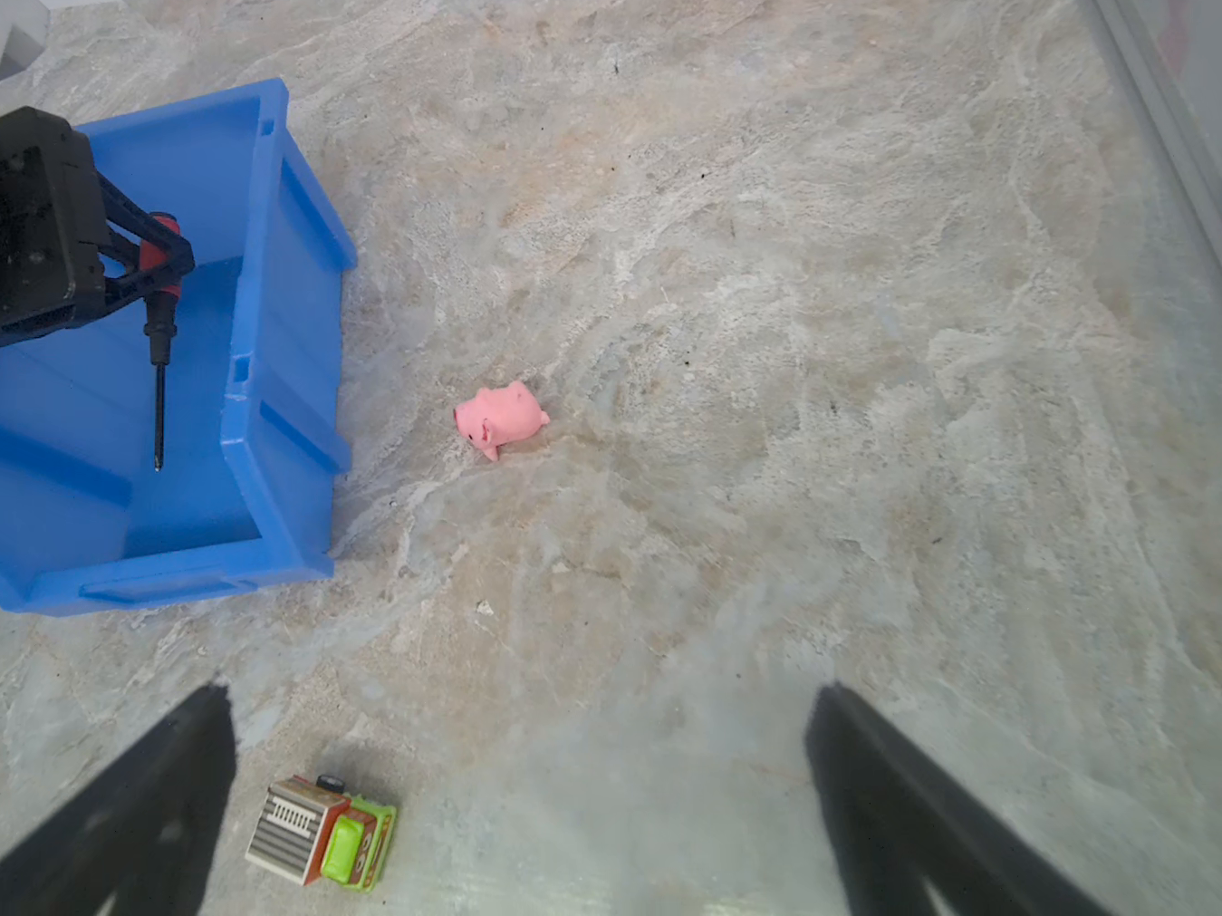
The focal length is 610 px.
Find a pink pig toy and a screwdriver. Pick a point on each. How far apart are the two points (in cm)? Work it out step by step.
Pink pig toy: pixel (502, 415), depth ≈ 32.1 cm
Screwdriver: pixel (158, 356), depth ≈ 30.4 cm
Difference across the image ≈ 17.2 cm
Depth difference = 32.1 − 30.4 = 1.7 cm
Total distance = √(difference across the image² + depth difference²) = √(17.2² + 1.7²) = 17.3 cm
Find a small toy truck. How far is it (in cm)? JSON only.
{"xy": [325, 845], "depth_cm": 24.9}
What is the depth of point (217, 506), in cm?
35.4
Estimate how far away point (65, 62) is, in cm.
57.8
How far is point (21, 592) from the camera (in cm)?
28.9
